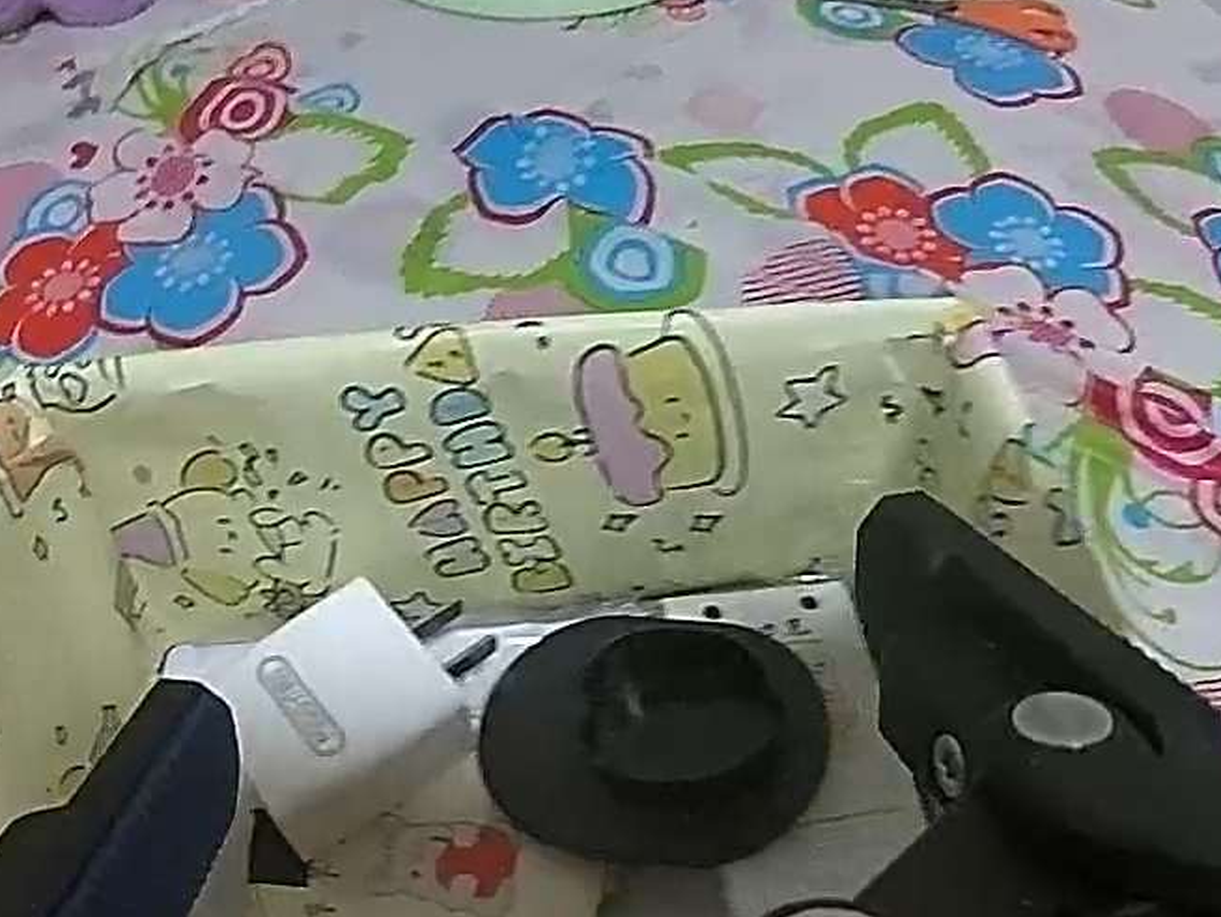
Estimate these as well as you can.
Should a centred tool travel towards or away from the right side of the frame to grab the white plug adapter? away from
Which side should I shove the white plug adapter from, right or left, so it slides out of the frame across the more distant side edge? left
